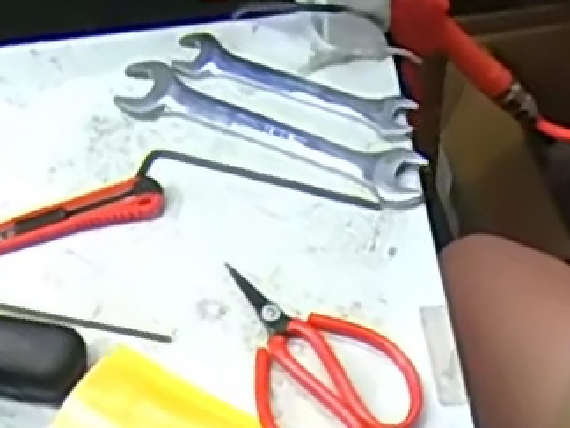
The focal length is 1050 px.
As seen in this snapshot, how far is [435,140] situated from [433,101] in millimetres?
56

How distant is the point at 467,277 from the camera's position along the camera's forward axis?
66.9 centimetres

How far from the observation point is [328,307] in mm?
549

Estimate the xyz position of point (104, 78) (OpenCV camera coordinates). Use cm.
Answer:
(-11.2, -8.4, 65.3)

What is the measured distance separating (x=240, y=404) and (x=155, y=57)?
243mm

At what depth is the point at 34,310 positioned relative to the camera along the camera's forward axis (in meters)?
0.557

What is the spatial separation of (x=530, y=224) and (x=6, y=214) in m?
0.563

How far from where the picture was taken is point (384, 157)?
1.970ft

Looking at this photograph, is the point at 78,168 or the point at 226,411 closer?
the point at 226,411

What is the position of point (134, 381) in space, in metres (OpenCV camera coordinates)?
(-0.075, 0.083, 0.522)

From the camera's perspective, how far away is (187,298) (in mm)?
559

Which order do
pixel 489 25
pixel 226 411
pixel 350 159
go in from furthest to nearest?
pixel 489 25
pixel 350 159
pixel 226 411

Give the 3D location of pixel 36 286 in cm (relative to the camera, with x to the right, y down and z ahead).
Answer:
(-13.4, 3.9, 56.5)

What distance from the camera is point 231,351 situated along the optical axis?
1.772 ft

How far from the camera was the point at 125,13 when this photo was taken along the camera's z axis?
137.1 cm

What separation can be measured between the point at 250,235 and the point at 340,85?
121mm

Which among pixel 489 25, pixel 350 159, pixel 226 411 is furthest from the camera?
pixel 489 25

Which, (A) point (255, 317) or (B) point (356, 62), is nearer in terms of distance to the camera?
(A) point (255, 317)

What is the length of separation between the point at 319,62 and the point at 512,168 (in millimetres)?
432

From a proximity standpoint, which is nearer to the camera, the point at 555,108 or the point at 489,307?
the point at 489,307

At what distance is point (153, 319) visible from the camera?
0.555 meters

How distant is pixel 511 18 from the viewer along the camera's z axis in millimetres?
1122

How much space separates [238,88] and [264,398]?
20.5 cm
